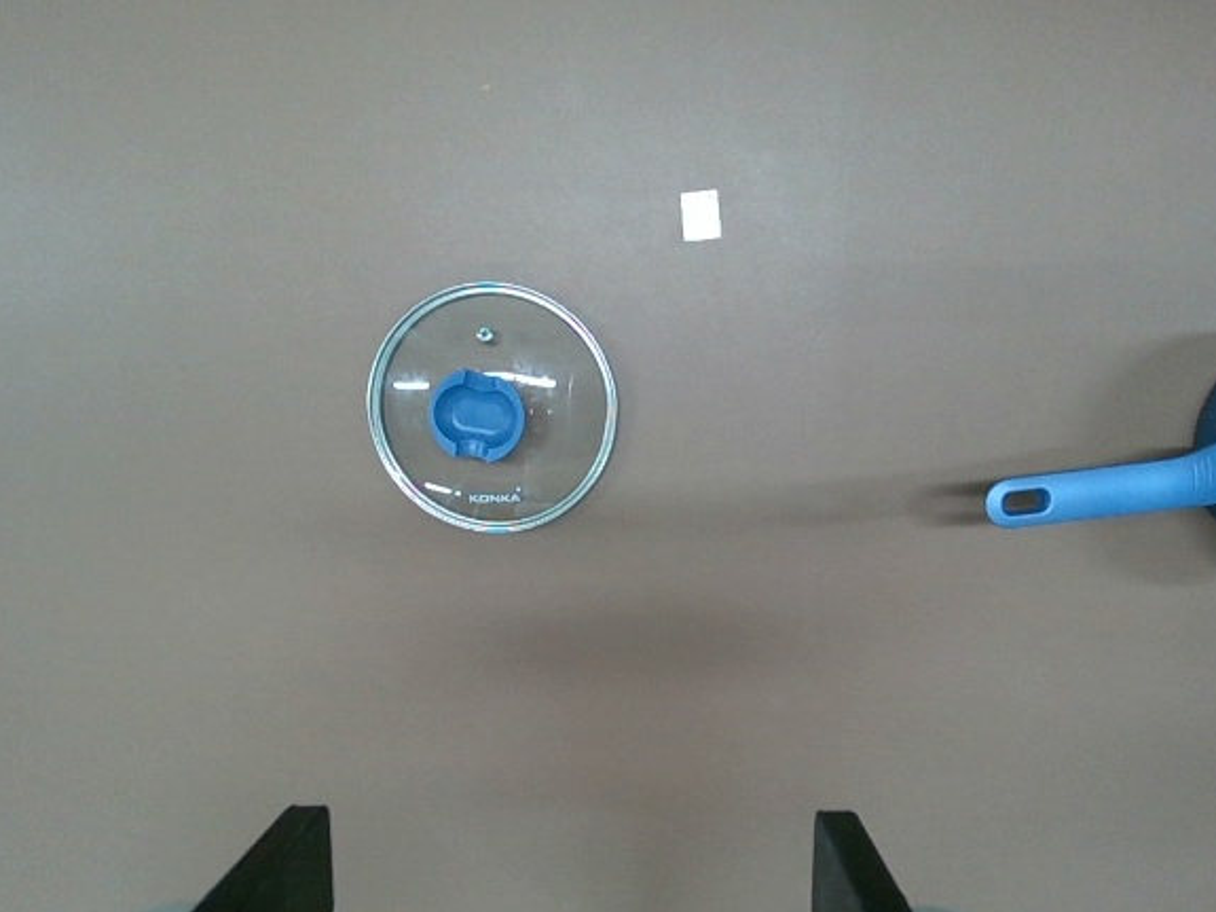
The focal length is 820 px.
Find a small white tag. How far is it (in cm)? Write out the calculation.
Pixel: (701, 212)
Opposite edges: (698, 192), (703, 242)
Apparent size = √((703 − 698)² + (242 − 192)²) = 50 px
Real size ≈ 3.2 cm
Distance = focal length × real size ÷ apparent size = 820 × 3.2 ÷ 50 = 52.5 cm
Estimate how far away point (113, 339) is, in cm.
56.6
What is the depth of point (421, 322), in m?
0.555
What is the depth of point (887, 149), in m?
0.521
